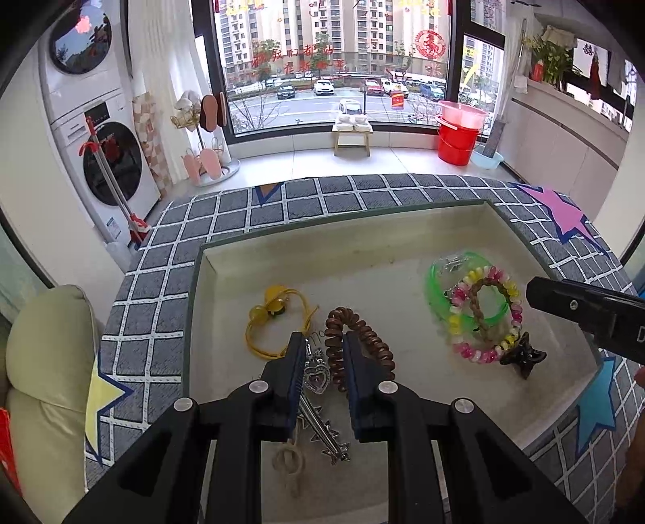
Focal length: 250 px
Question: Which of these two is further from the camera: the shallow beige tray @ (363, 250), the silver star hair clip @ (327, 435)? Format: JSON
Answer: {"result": "shallow beige tray"}

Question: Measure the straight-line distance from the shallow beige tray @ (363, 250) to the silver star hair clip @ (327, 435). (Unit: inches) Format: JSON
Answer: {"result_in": 6.0}

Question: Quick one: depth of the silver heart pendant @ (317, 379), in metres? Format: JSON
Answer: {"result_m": 0.142}

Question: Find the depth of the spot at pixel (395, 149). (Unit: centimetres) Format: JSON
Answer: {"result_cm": 169.0}

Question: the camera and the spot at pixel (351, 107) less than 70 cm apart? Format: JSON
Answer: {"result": false}

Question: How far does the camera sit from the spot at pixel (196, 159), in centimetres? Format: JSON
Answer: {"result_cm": 133.0}

